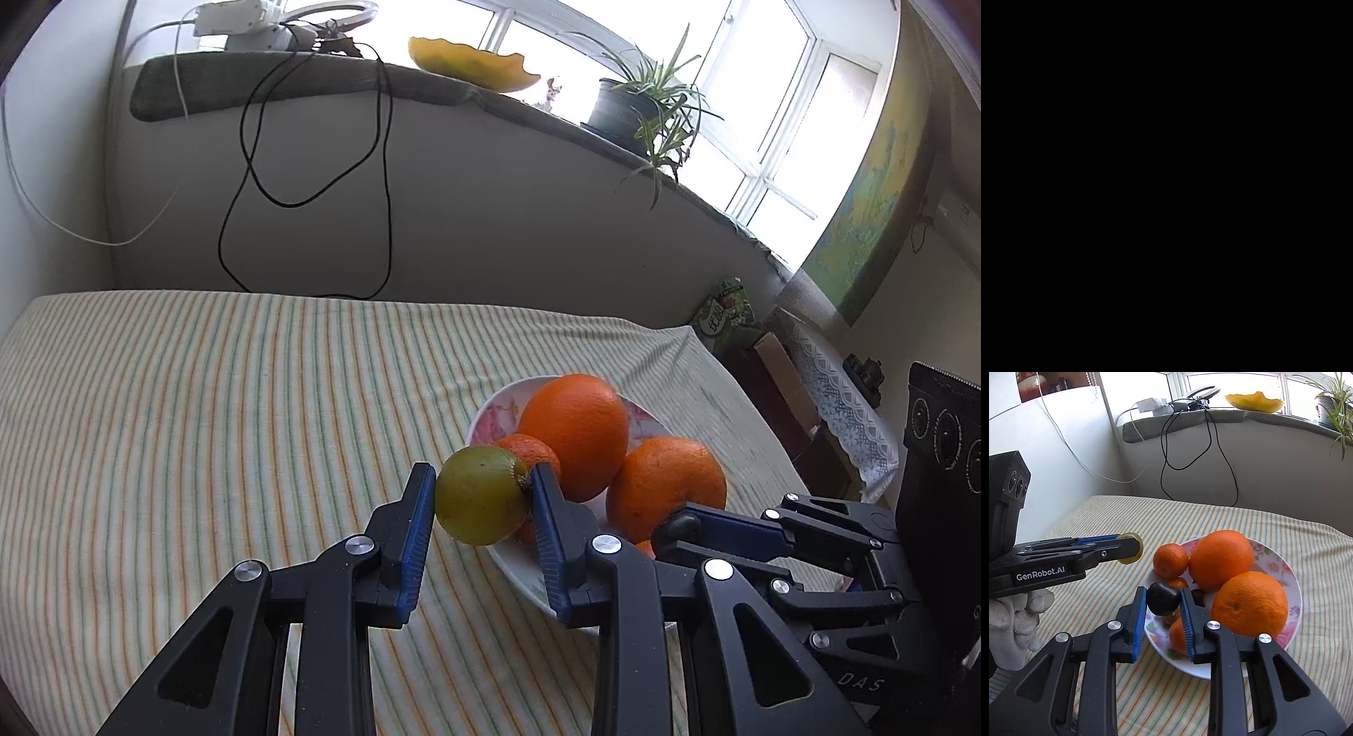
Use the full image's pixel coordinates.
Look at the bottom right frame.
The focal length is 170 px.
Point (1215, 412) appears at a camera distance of 34.0 cm.
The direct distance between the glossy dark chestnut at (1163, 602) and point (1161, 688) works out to 10.4 cm.
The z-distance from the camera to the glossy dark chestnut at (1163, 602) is 11.4 cm.
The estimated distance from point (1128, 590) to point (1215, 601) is 12.7 cm.
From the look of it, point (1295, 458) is 32.2 cm from the camera.
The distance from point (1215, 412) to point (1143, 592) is 49.1 cm.
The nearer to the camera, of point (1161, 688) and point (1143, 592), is point (1143, 592).
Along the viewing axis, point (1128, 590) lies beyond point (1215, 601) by 8.1 cm.
